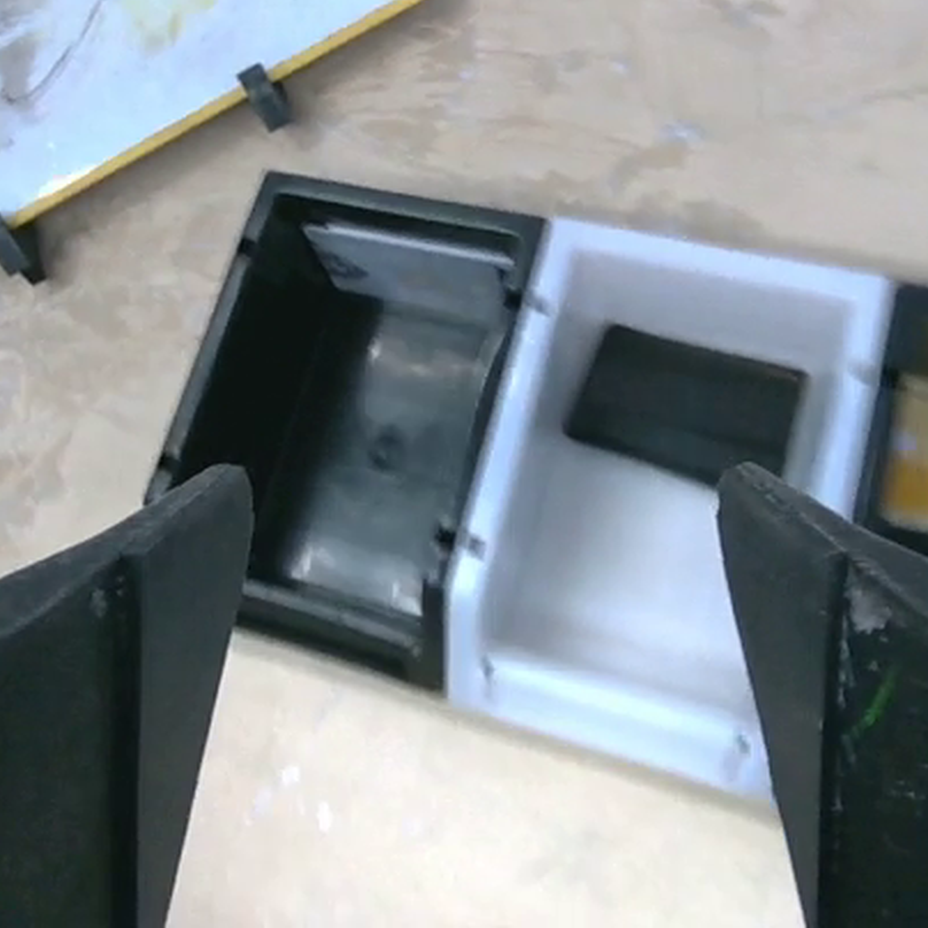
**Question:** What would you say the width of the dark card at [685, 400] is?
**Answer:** 5.3 cm.

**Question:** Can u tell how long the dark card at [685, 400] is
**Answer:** 8.6 cm.

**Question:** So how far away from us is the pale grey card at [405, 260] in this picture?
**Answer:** 37.5 cm.

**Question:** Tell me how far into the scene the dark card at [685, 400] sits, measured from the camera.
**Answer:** 37.2 cm.

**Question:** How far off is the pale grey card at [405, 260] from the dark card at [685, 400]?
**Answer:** 12.9 cm.

